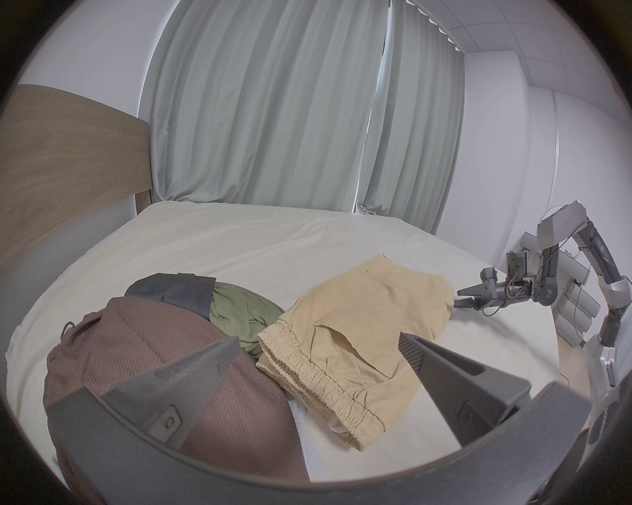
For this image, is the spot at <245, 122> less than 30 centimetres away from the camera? Nope.
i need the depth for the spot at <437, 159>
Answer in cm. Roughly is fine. 142
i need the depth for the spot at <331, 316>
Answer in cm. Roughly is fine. 23
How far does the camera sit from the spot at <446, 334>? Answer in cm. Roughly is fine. 26
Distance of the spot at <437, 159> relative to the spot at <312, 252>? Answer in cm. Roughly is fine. 187
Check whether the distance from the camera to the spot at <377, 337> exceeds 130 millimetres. Yep.
